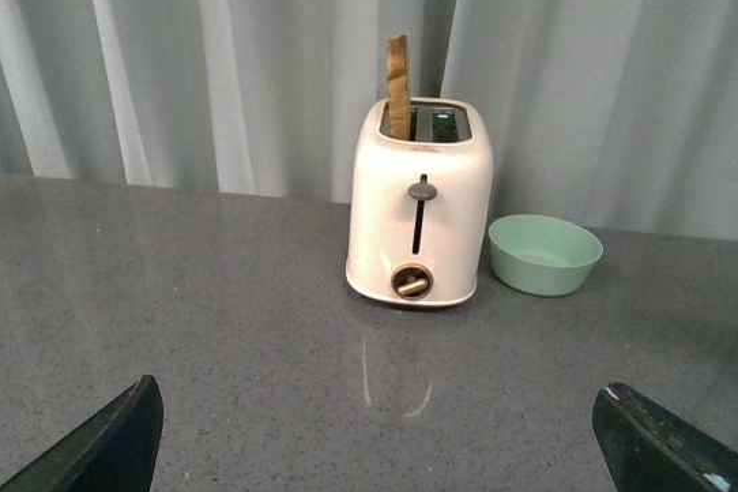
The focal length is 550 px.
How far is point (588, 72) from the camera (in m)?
0.61
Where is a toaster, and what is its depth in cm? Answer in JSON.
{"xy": [424, 187], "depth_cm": 45.5}
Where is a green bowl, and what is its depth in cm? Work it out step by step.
Position in the image: (533, 269)
Edges: (492, 254), (601, 254)
Apparent span = 601 - 492 = 109 px
Physical span ≈ 11.2 cm
Distance from the camera = focal length × physical span / apparent span = 550 × 11.2 / 109 = 56.5 cm
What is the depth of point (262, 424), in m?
0.42
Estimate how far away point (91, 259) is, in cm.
63.9
